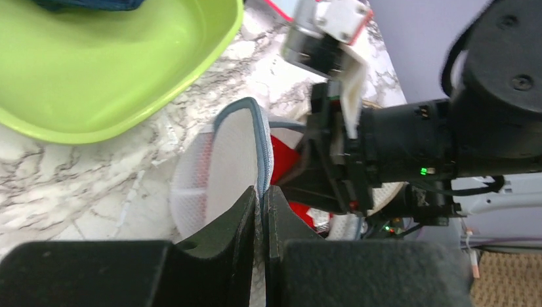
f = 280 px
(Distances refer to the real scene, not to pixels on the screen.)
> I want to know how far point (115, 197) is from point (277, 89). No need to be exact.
Just about 27 cm.
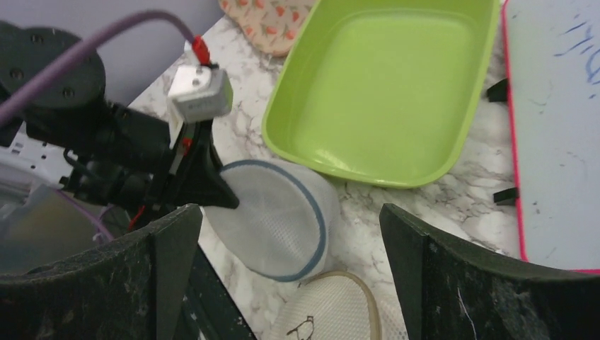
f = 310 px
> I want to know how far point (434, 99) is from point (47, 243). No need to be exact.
Just about 79 cm.
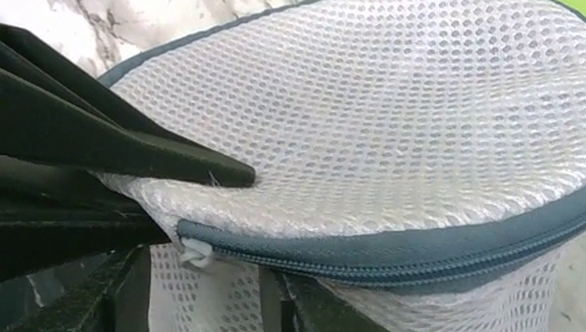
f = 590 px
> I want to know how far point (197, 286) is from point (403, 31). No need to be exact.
Just about 11 cm.
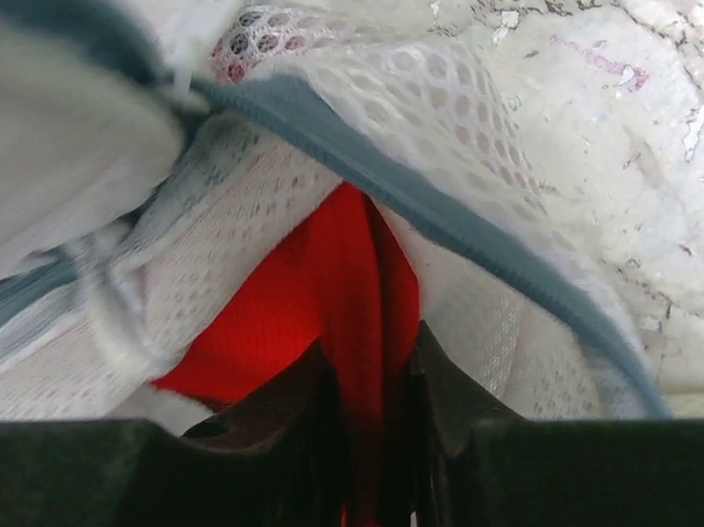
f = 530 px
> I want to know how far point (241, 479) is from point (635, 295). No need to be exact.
Just about 14 cm.
